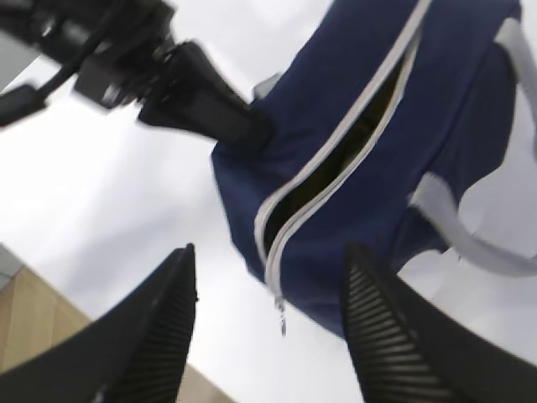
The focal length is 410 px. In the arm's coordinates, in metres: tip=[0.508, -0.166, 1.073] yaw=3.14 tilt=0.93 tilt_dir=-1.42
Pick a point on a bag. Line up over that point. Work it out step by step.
Bag: pixel (352, 168)
Spot straight below the gripper: (326, 360)
Gap right in the image ≈ 0.033 m
Gap up in the image ≈ 0.077 m
Image right, in the arm's axes = (cos(yaw), sin(yaw)) = (cos(3.14), sin(3.14)) = (-1.000, 0.002)
Image up, in the arm's axes = (-sin(yaw), cos(yaw)) = (-0.002, -1.000)
Move = gap right × image right + gap up × image up = 0.033 × (-1.000, 0.002) + 0.077 × (-0.002, -1.000) = (-0.033, -0.077) m
Target = tip + move = (0.508, -0.166) + (-0.033, -0.077) = (0.475, -0.243) m
Distance to move = √((-0.033)² + (-0.077)²) = 0.084 m
Lined up before moving (within 0.02 m)? 0.084 ≥ 0.02, so no
